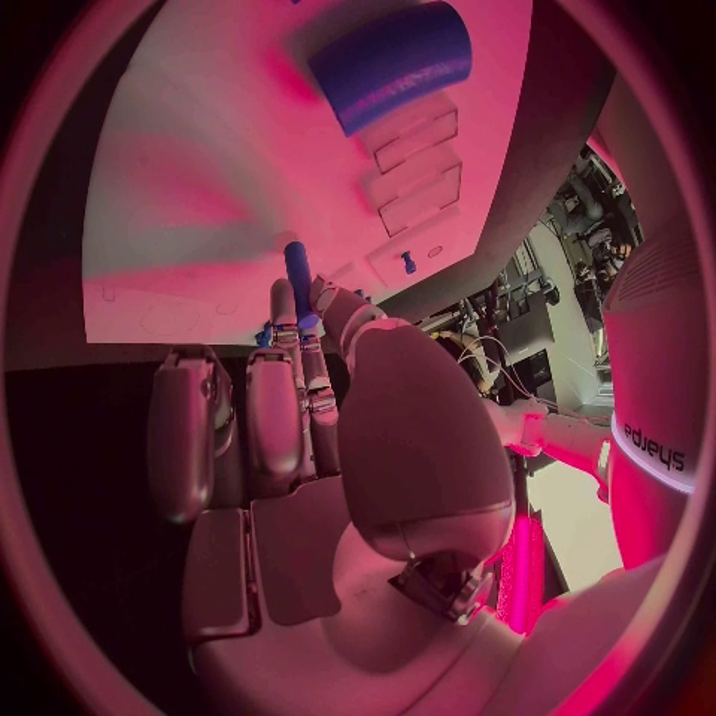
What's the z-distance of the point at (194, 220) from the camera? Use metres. 0.092 m or so.
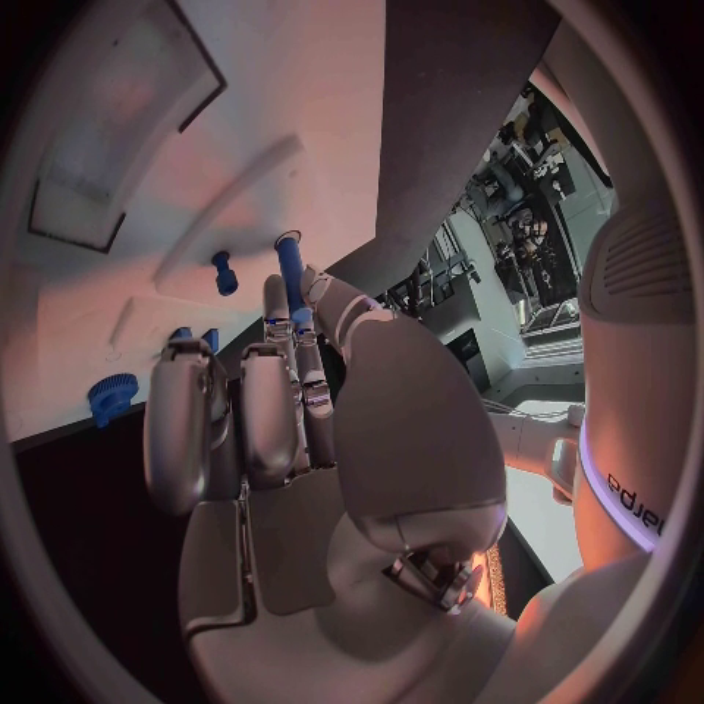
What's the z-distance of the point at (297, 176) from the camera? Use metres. 0.093 m or so.
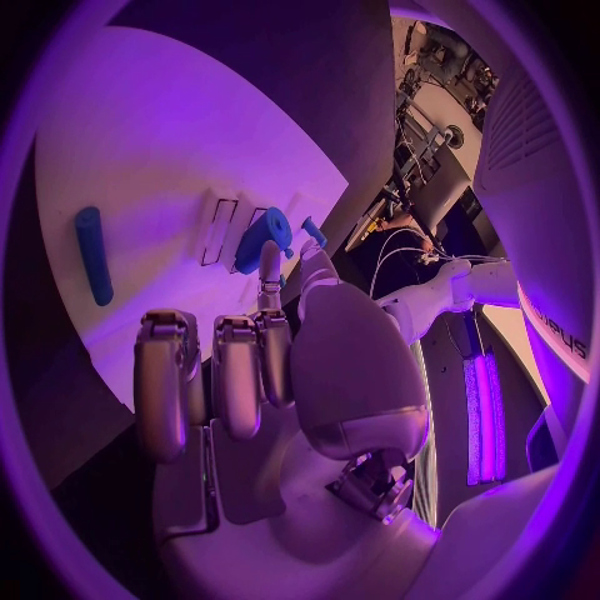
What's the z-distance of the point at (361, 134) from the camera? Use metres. 0.196 m or so.
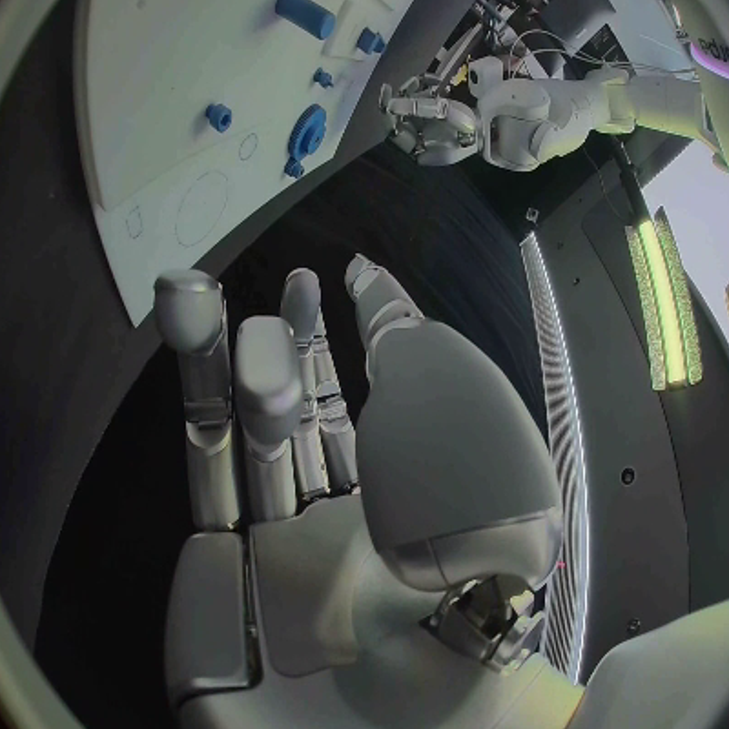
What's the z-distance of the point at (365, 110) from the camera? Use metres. 0.395 m or so.
